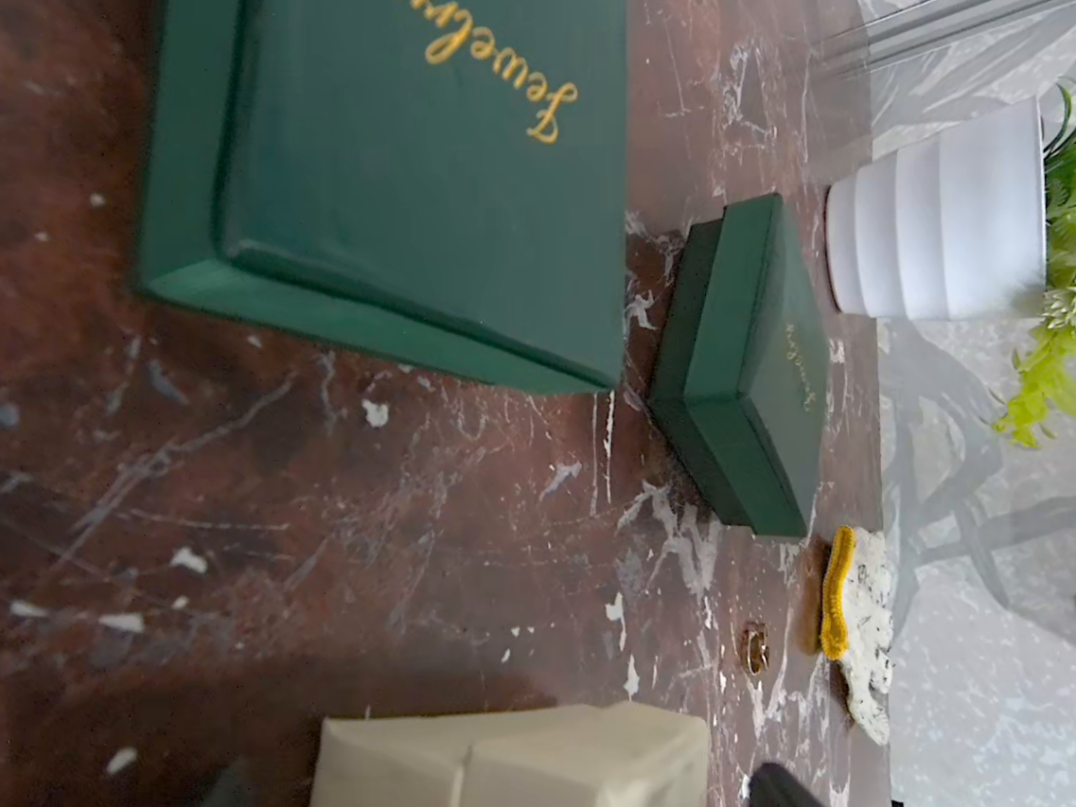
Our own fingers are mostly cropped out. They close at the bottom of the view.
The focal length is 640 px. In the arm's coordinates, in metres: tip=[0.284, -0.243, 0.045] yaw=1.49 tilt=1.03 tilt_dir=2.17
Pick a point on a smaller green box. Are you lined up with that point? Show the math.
Smaller green box: pixel (746, 355)
Where the gripper would land if it went straight down: (499, 798)
Gap right in the picture ~ 0.119 m
Gap up in the picture ~ 0.084 m
Picture right, in the arm's axes = (cos(yaw), sin(yaw)) = (cos(1.49), sin(1.49)) = (0.081, 0.997)
Picture up, in the arm's axes = (-sin(yaw), cos(yaw)) = (-0.997, 0.081)
Move = gap right * picture right + gap up * picture up = 0.119 * (0.081, 0.997) + 0.084 * (-0.997, 0.081) = (-0.074, 0.125) m
Target = tip + move = (0.284, -0.243) + (-0.074, 0.125) = (0.210, -0.118) m
Length of the move = sqrt((-0.074)**2 + 0.125**2) = 0.145 m
Lined up (within 0.02 m)? 0.145 >= 0.02, so no
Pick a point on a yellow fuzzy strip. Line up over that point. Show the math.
Yellow fuzzy strip: pixel (835, 631)
Where the gripper would land if it went straight down: (499, 798)
Gap right in the picture ~ 0.364 m
Gap up in the picture ~ -0.032 m, ignoring height (the point only appears above the landing spot because of the viewpoint)
Picture right, in the arm's axes = (cos(yaw), sin(yaw)) = (cos(1.49), sin(1.49)) = (0.081, 0.997)
Picture up, in the arm's axes = (-sin(yaw), cos(yaw)) = (-0.997, 0.081)
Move = gap right * picture right + gap up * picture up = 0.364 * (0.081, 0.997) + (-0.032) * (-0.997, 0.081) = (0.061, 0.360) m
Target = tip + move = (0.284, -0.243) + (0.061, 0.360) = (0.345, 0.117) m
Length of the move = sqrt(0.061**2 + 0.360**2) = 0.365 m
Lined up before the move (within 0.02 m)? 0.365 >= 0.02, so no
